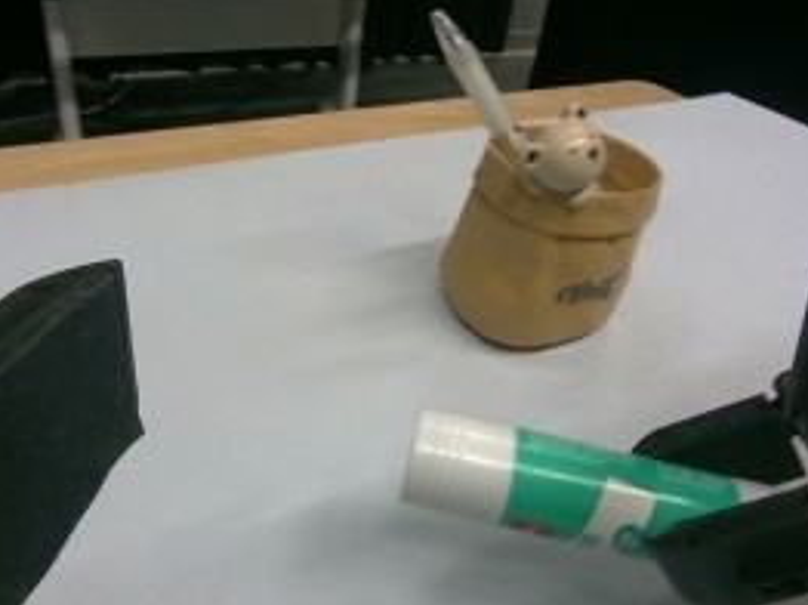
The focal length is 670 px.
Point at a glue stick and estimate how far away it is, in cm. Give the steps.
Pixel: (572, 492)
Opposite edges: (574, 540), (594, 450)
Size in the image = √((594 − 574)² + (540 − 450)²) = 92 px
Physical size ≈ 2.2 cm
Distance from the camera = focal length × physical size / size in the image = 670 × 2.2 / 92 = 16.0 cm
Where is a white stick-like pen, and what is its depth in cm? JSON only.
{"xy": [457, 50], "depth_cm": 26.9}
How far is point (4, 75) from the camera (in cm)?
178.2
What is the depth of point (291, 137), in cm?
49.1
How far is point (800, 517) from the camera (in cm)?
14.0
